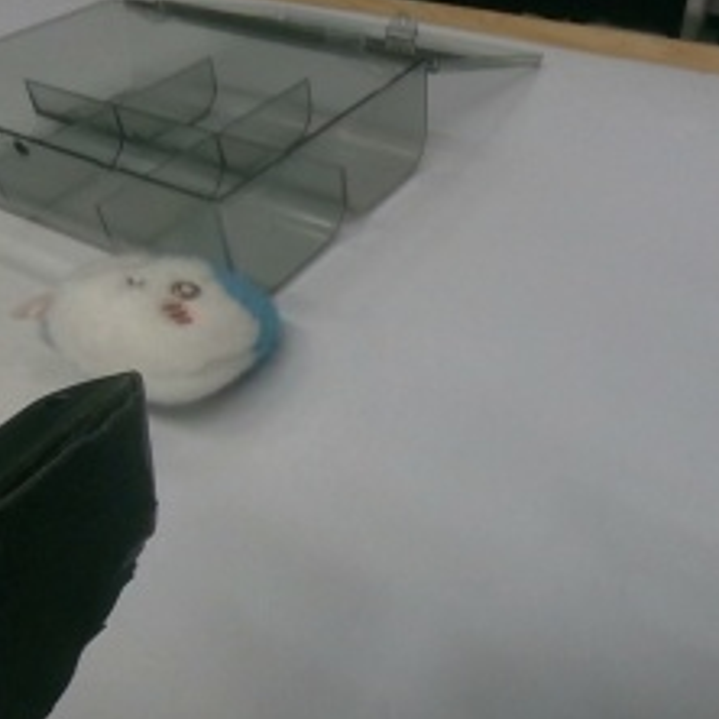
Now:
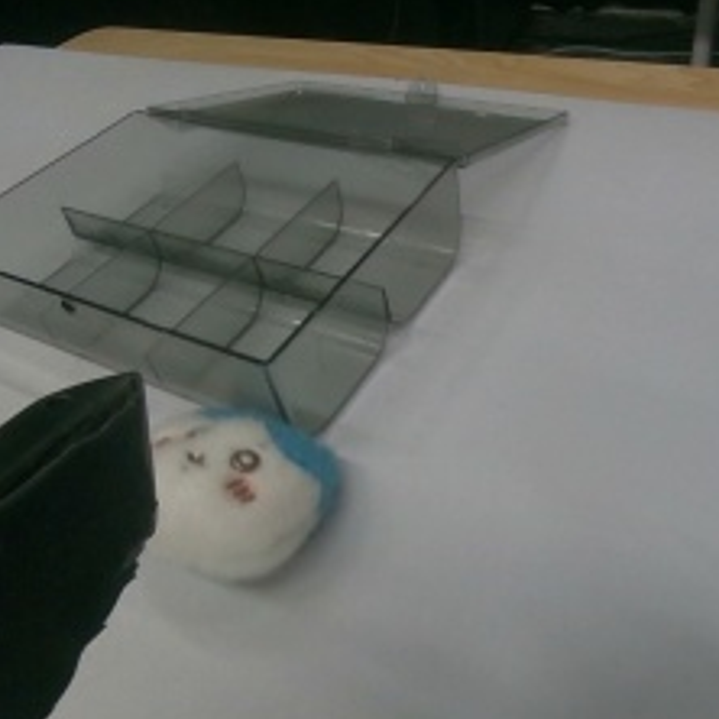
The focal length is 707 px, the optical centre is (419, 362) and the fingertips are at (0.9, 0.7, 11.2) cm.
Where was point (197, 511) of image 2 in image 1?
[131, 323]
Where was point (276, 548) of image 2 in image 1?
[208, 372]
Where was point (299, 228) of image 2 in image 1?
[268, 123]
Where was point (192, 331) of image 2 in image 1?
[142, 172]
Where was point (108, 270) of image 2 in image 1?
[68, 138]
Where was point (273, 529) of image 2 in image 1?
[207, 352]
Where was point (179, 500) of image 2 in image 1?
[114, 313]
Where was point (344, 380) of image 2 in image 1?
[295, 254]
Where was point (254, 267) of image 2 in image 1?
[216, 143]
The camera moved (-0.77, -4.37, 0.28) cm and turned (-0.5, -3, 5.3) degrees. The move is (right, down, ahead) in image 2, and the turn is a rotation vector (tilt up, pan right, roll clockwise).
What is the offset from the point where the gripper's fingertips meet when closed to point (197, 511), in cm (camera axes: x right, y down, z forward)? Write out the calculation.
In image 1: (131, 323)
Lens distortion: small
With the camera's turn undone = (131, 323) rotated by (0.5, 3, -5.3) degrees = (171, 342)
Disparity in y = 342 − 511 = -169 px
Pixels from centre = 342 − 362 = -20 px
Depth = (focal length × move down − pixels from centre × move ahead) ÷ disparity = (707 × (-4.37) − (-20) × 0.28) ÷ (-169) = (-3089.59 − (-5.6)) ÷ (-169) = -3083.99 ÷ (-169) = 18.2 cm
Right of the camera = (x − centre x) × depth ÷ focal length = (197 − 419) × 18.2 ÷ 707 = -5.7 cm
Down from the camera = (y − centre y) × depth ÷ focal length = (511 − 362) × 18.2 ÷ 707 = 3.8 cm
From the fingertips = (right, down, depth) − fingertips = (-5.7, 3.8, 18.2) − (0.9, 0.7, 11.2) = (-6.6, 3.1, 7.0) cm
If I closed now, would that point be between the fingertips? no
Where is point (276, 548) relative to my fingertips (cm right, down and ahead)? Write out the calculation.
In image 1: (208, 372)
Lens distortion: small
With the camera's turn undone = (208, 372) rotated by (0.5, 3, -5.3) degrees = (249, 383)
Disparity in y = 383 − 548 = -165 px
Pixels from centre = 383 − 362 = 21 px
Depth = (focal length × move down − pixels from centre × move ahead) ÷ disparity = (707 × (-4.37) − 21 × 0.28) ÷ (-165) = (-3089.59 − 5.88) ÷ (-165) = -3095.47 ÷ (-165) = 18.8 cm
Right of the camera = (x − centre x) × depth ÷ focal length = (276 − 419) × 18.8 ÷ 707 = -3.8 cm
Down from the camera = (y − centre y) × depth ÷ focal length = (548 − 362) × 18.8 ÷ 707 = 4.9 cm
From the fingertips = (right, down, depth) − fingertips = (-3.8, 4.9, 18.8) − (0.9, 0.7, 11.2) = (-4.7, 4.2, 7.6) cm
If I closed now, would that point be between the fingertips? no
